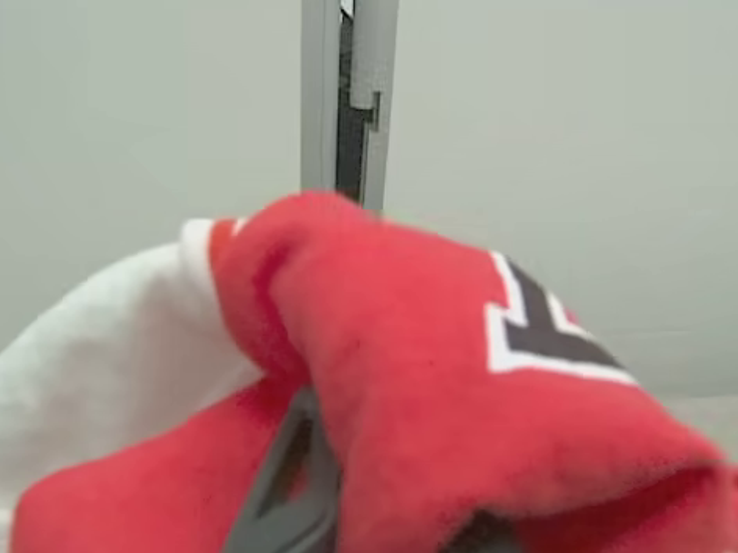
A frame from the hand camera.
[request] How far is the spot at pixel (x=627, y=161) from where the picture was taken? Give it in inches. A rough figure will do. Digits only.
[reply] 29
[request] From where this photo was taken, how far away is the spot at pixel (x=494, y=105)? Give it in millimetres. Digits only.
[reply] 690
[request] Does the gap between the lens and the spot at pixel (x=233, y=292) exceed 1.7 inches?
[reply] yes
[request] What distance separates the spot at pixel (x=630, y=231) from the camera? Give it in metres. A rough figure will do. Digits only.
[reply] 0.77
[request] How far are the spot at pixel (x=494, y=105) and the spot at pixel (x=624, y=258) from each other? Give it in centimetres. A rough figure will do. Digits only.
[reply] 22
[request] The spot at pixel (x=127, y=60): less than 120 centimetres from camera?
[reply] yes
